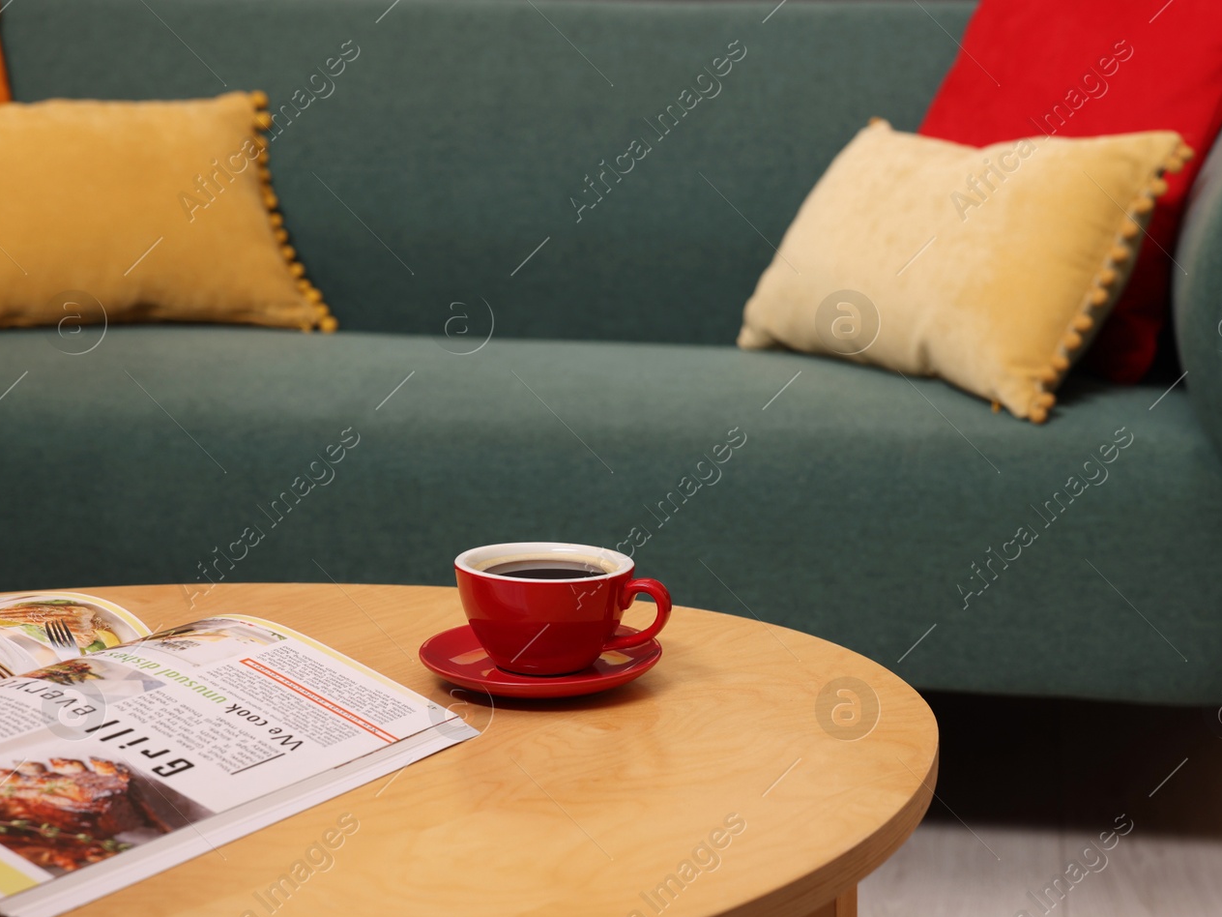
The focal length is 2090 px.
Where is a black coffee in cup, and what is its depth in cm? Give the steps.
Position in the image: (545, 570)
Opposite edges: (486, 568), (605, 572)
Apparent size = √((605 - 486)² + (572 - 568)²) = 119 px
Actual size ≈ 7.1 cm
Depth = focal length · actual size / apparent size = 2090 · 7.1 / 119 = 124.7 cm
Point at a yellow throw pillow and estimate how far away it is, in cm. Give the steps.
Position in the image: (964, 255)
Opposite edges: (747, 305), (1190, 154)
Apparent size = √((1190 - 747)² + (305 - 154)²) = 468 px
Actual size ≈ 46.9 cm
Depth = focal length · actual size / apparent size = 2090 · 46.9 / 468 = 209.4 cm
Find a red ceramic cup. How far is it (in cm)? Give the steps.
Position in the image: (553, 604)
Opposite edges: (461, 598), (669, 610)
Apparent size = √((669 - 461)² + (610 - 598)²) = 208 px
Actual size ≈ 12.1 cm
Depth = focal length · actual size / apparent size = 2090 · 12.1 / 208 = 121.6 cm
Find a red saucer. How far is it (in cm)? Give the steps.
Position in the image: (527, 686)
Opposite edges: (419, 658), (654, 665)
Apparent size = √((654 - 419)² + (665 - 658)²) = 235 px
Actual size ≈ 13.9 cm
Depth = focal length · actual size / apparent size = 2090 · 13.9 / 235 = 123.6 cm
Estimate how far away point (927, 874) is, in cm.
201.4
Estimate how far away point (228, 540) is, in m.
2.10
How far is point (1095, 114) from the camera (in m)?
2.26
